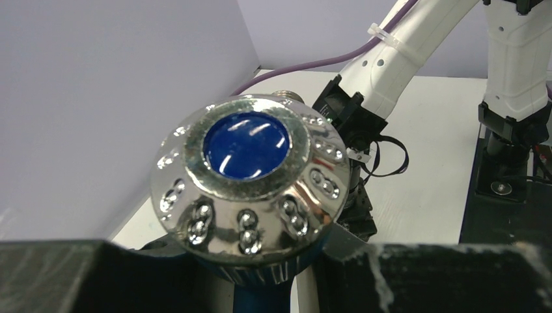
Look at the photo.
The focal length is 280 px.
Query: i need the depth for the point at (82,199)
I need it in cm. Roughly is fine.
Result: Close to 64 cm.
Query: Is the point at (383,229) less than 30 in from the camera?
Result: yes
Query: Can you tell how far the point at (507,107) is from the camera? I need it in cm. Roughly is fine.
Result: I'd say 41 cm.
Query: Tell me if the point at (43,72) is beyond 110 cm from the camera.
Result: no
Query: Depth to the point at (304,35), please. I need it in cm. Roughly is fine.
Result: Roughly 89 cm.
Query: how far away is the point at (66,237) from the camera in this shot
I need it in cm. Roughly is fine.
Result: Somewhere near 63 cm.
